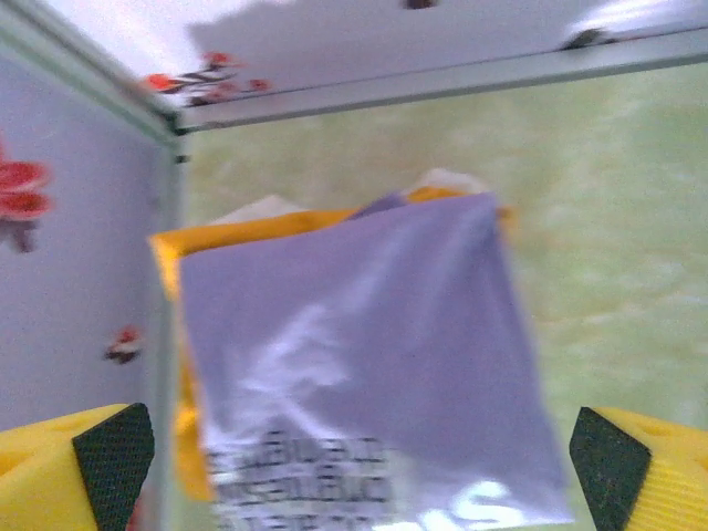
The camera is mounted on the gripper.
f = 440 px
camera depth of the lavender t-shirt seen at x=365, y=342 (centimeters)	24.3
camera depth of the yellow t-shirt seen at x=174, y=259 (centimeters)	28.9
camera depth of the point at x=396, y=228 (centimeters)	25.4
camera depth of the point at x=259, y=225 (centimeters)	30.6
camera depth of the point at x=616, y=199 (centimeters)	31.8
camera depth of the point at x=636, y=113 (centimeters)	32.4
